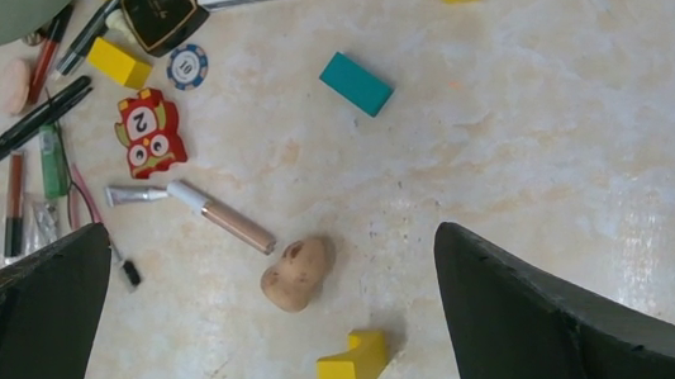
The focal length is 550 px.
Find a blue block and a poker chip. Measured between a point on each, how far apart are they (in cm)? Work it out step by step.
Blue block: at (343, 76), depth ~ 40.5 cm
Poker chip: at (186, 70), depth ~ 46.9 cm
Difference in the image plane ~ 12.8 cm
Depth difference = 46.9 - 40.5 = 6.4 cm
Total distance = sqrt(difference in the image plane**2 + depth difference**2) = sqrt(12.8**2 + 6.4**2) = 14.3 cm
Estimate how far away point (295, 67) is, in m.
0.433
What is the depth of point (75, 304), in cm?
12.2
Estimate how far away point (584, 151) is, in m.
0.352
